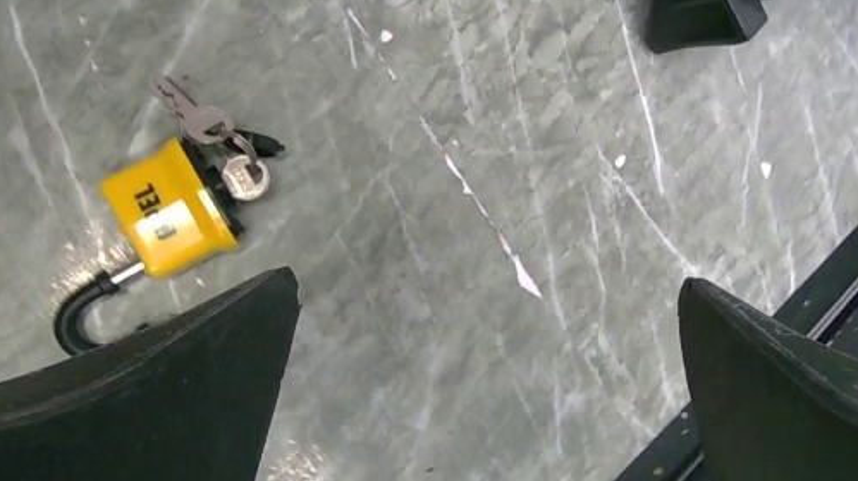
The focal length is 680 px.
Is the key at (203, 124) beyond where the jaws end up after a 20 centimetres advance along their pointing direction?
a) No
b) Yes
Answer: a
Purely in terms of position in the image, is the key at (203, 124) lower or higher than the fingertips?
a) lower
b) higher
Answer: b
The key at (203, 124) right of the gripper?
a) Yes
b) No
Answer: b
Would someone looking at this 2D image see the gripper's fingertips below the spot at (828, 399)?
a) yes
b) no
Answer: b
